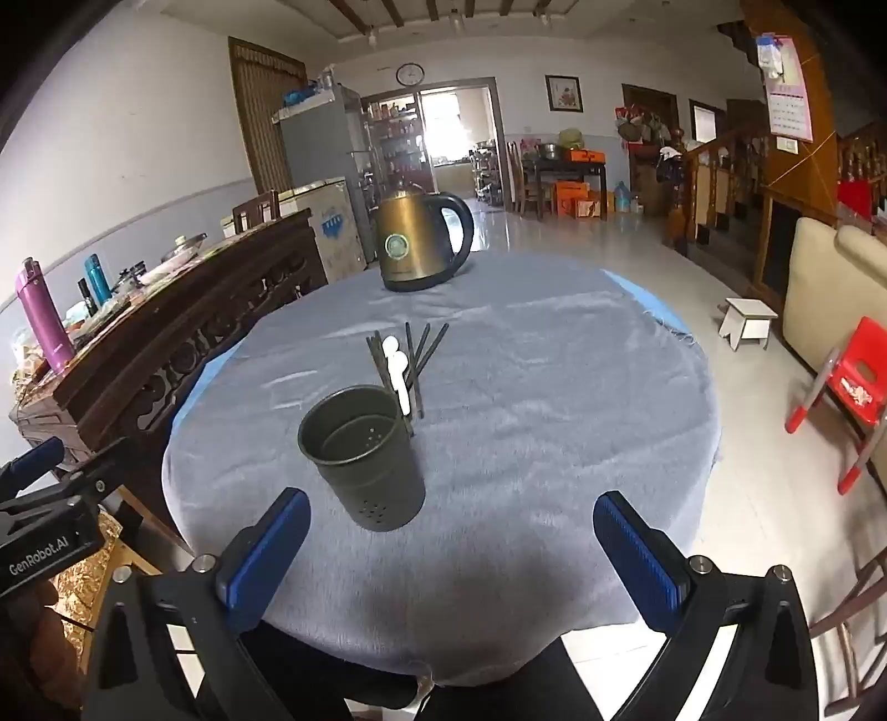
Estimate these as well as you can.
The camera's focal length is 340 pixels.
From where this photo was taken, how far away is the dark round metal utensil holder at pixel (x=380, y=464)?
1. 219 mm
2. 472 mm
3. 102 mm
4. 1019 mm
1

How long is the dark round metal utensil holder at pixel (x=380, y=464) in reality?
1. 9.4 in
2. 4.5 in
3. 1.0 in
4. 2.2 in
2

